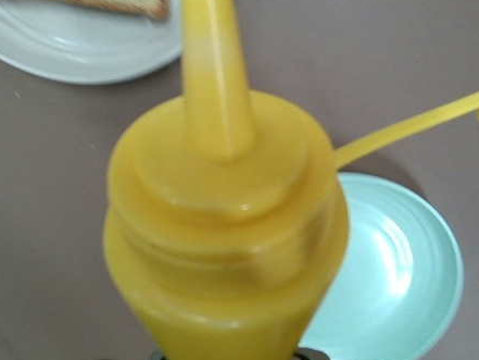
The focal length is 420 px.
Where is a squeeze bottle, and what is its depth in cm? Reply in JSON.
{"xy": [226, 222], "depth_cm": 7.9}
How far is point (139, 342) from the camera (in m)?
0.371
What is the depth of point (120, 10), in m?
0.251
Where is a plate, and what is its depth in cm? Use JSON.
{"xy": [58, 40], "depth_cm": 26.8}
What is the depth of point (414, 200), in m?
0.297
